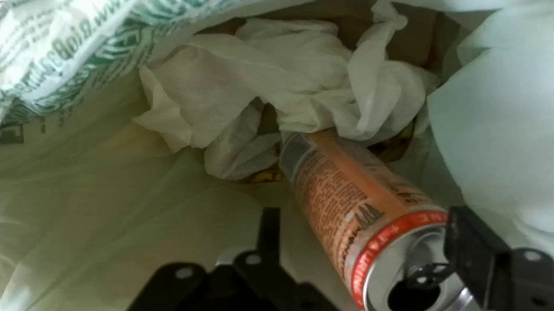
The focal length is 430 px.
Query: Depth reading at pixel 205,196?
1) 16.8 inches 2) 8.1 inches 3) 11.6 inches
Result: 3)
Query: Range to the orange-and-red can @ 366,216?
1) 7.0 inches 2) 2.8 inches 3) 4.4 inches
Result: 1)
Query: What's the distance to pixel 88,10 from the camera position?
1) 5.0 inches 2) 7.5 inches
Result: 1)
Query: Estimate the distance between the camera and pixel 160,220.
1) 27.8 inches 2) 6.0 inches 3) 10.0 inches 4) 16.7 inches
Result: 3)
Query: So which is further, pixel 351,218 or pixel 279,142?
1) pixel 279,142 2) pixel 351,218
Result: 1)
Query: Which is closest to the camera between pixel 544,275 and pixel 20,143?
1) pixel 544,275 2) pixel 20,143
Result: 1)
Query: If you measured straight from pixel 279,142 to the orange-and-red can @ 366,216 with a ruler, what would you get?
1) 1.4 inches 2) 3.0 inches 3) 6.4 inches
Result: 3)
